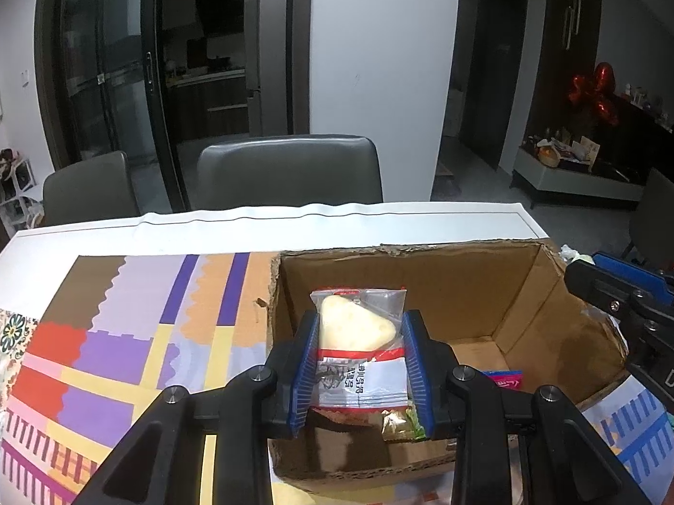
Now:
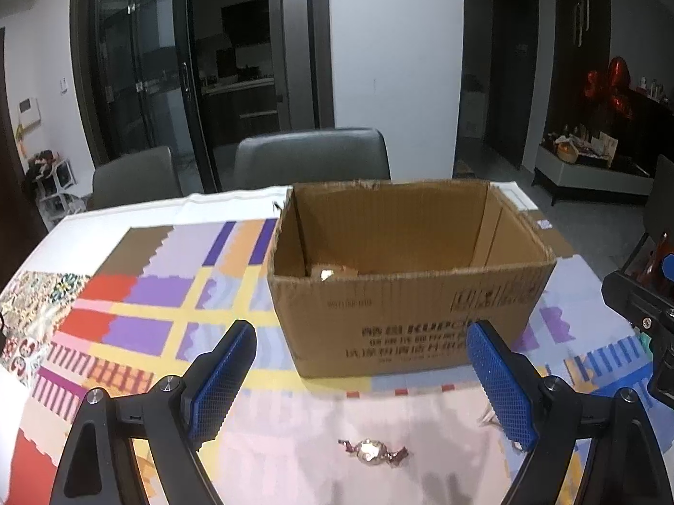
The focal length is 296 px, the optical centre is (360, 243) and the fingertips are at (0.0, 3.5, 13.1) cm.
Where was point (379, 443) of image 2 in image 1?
out of view
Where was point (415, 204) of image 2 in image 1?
[448, 267]
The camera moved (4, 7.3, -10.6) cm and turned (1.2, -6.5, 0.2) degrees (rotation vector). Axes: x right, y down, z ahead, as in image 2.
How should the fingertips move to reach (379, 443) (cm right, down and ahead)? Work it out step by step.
In image 1: out of view, so can't triangulate
Depth by eye ≈ 21.9 cm
Right of the camera ≈ 1.7 cm
Down from the camera ≈ 17.8 cm
Offset = (right, down, depth) − fingertips = (1.7, 17.8, 21.9) − (0.0, 3.5, 13.1) = (1.7, 14.3, 8.8) cm
Between the fingers? no
